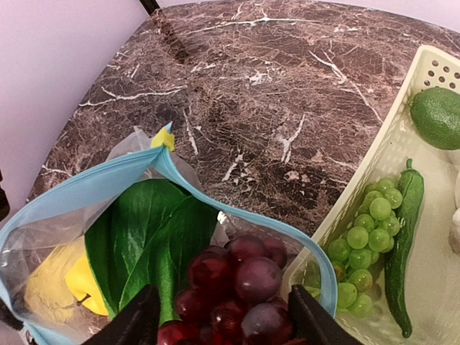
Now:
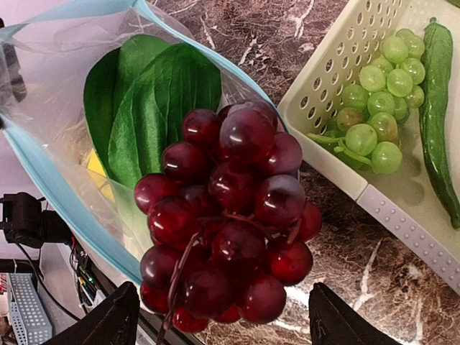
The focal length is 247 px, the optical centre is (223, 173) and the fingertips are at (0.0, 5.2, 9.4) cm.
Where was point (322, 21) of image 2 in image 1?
[309, 149]
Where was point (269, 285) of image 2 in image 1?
out of view
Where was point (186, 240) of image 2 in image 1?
out of view
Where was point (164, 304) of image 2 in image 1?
out of view
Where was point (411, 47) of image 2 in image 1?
[392, 203]
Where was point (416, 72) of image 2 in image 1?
[393, 227]
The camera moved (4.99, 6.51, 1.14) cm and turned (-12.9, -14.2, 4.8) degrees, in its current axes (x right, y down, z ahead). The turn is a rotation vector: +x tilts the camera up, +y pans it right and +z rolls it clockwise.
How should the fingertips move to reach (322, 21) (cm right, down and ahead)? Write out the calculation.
In image 1: (309, 149)
Lens distortion: too large to triangulate
Estimated depth ≈ 21.1 cm
Right of the camera ≈ 10.4 cm
Down from the camera ≈ -15.9 cm
Offset = (right, down, depth) - fingertips = (10.4, -15.9, 21.1) - (0.0, 5.2, 9.4) = (10.4, -21.1, 11.7) cm
Between the fingers? no
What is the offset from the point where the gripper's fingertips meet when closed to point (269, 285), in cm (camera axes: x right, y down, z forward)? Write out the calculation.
In image 1: out of view, so can't triangulate
Estimated depth ≈ 8.5 cm
Right of the camera ≈ 1.7 cm
Down from the camera ≈ 4.2 cm
Offset = (right, down, depth) - fingertips = (1.7, 4.2, 8.5) - (0.0, 5.2, 9.4) = (1.7, -1.0, -0.9) cm
Between the fingers? maybe
